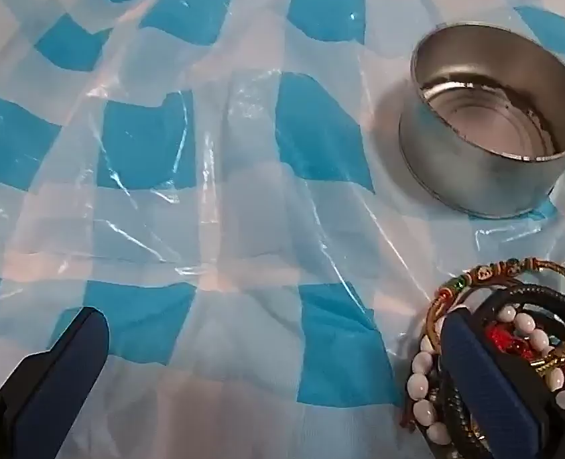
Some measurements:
> Looking at this photo, is pixel (37, 190) or pixel (64, 353) farther from where the picture was taken?
It's pixel (37, 190).
> Looking at this photo, is pixel (139, 358) or pixel (124, 141) farther from where the picture was taken?
It's pixel (124, 141).
> Looking at this photo, is pixel (336, 90) or pixel (342, 372) farther from where the picture was taken?
It's pixel (336, 90).
> Distance, pixel (64, 353) to pixel (37, 190), in millimeters?
I get 149 millimetres.
> Could you estimate how far pixel (476, 388) is from the camera, in millimeters?
Depth: 89 millimetres.
> distance pixel (476, 388) and pixel (124, 141)
Measure in millimeters.
It's about 195 millimetres.
> What is the distance between pixel (139, 358) and pixel (342, 372), measured point to point, in millimeters?
~77 millimetres
